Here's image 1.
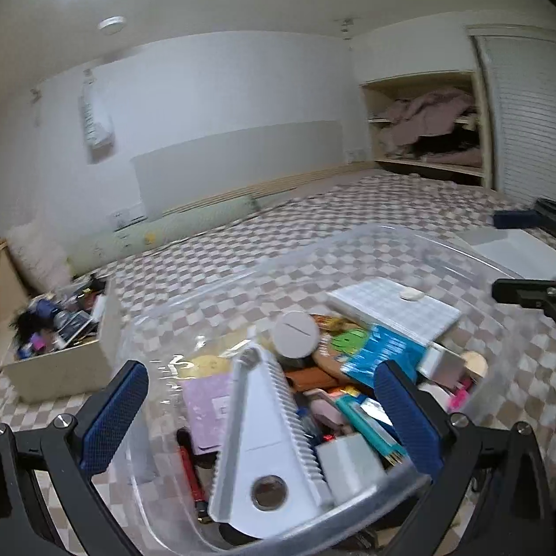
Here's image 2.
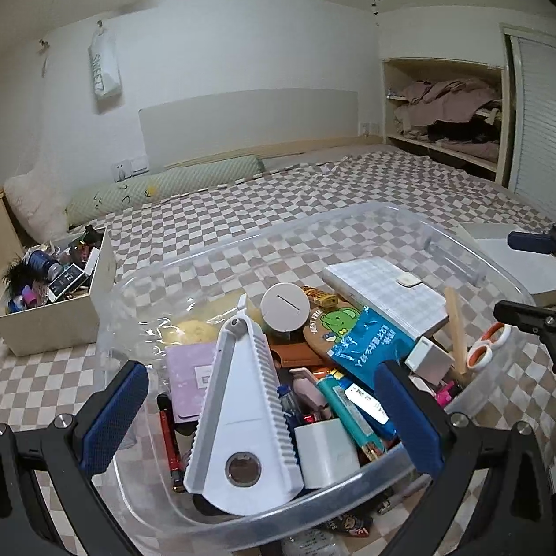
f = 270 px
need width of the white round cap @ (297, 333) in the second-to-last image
4.9 cm.

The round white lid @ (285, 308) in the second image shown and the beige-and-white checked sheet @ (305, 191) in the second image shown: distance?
76.5 cm.

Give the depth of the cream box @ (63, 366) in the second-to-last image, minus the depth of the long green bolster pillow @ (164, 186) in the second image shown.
-63.4 cm.

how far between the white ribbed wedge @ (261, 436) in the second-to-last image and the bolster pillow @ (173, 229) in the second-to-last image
105.9 cm.

